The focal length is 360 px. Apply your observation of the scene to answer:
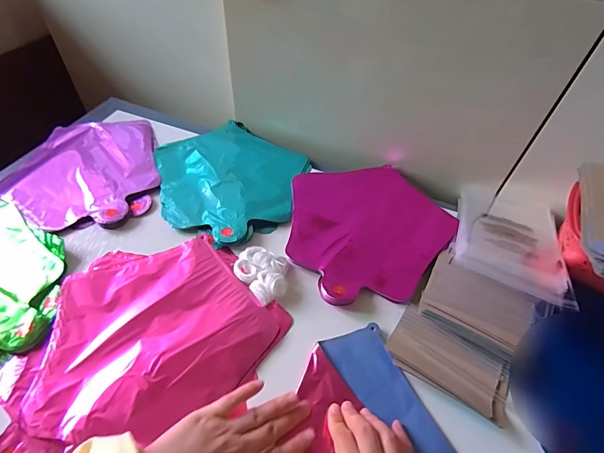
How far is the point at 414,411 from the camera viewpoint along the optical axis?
35.6 cm

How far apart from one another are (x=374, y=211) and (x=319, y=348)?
0.714ft

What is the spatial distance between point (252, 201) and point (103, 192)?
0.211 meters

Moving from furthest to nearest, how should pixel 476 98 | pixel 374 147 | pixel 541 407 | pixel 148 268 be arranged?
pixel 374 147 → pixel 476 98 → pixel 148 268 → pixel 541 407

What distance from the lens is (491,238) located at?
0.481m

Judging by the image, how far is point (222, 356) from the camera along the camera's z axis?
14.74 inches

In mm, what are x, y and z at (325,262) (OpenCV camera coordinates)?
(30, 46, 455)

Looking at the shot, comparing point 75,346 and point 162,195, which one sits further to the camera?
point 162,195

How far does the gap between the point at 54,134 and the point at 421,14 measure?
68.8cm

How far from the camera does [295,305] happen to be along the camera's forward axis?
0.424 metres

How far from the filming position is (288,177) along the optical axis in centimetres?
56.5

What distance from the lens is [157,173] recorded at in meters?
0.551

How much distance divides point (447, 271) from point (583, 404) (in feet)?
0.594

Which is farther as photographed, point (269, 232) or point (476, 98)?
point (476, 98)

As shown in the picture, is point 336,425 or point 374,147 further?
point 374,147

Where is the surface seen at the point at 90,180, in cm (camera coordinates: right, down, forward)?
(-31.1, -6.8, 53.0)

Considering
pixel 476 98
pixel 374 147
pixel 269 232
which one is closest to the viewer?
pixel 269 232

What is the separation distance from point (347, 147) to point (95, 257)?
0.493 m

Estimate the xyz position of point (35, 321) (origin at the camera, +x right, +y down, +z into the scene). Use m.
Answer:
(-0.285, 0.101, 0.386)

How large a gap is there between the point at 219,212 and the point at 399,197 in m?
0.261

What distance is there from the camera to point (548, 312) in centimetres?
41.0

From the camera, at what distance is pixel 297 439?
0.328 metres

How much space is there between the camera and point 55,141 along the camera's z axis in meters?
0.607
